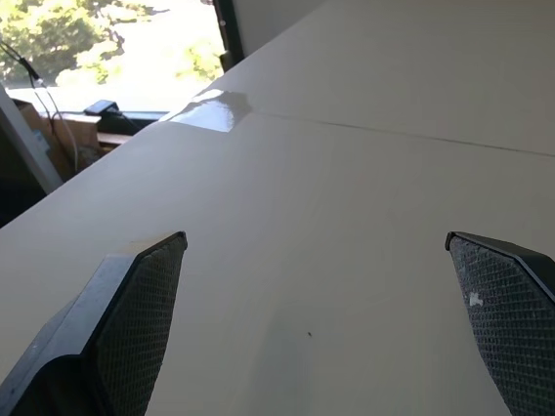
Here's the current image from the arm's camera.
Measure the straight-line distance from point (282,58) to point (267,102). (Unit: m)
The distance of point (282,58) from point (267,102) is about 0.125 meters.
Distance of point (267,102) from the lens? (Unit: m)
The distance from the camera to point (267,102) comes out to 0.354 meters.
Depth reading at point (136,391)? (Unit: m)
Measured from the camera, point (136,391) is 0.070 meters away.
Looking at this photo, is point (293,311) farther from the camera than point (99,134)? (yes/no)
No
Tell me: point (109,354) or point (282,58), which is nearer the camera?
Weighing point (109,354) against point (282,58) for camera distance, the nearer is point (109,354).
